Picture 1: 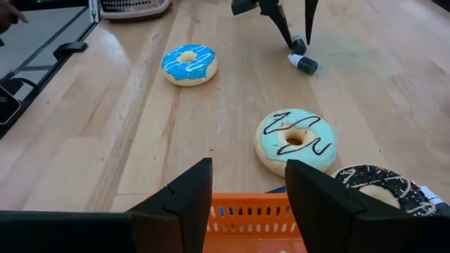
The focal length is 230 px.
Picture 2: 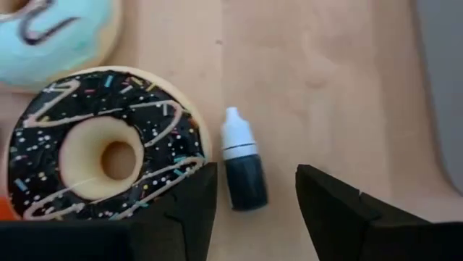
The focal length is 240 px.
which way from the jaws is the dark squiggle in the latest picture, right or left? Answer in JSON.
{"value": "left"}
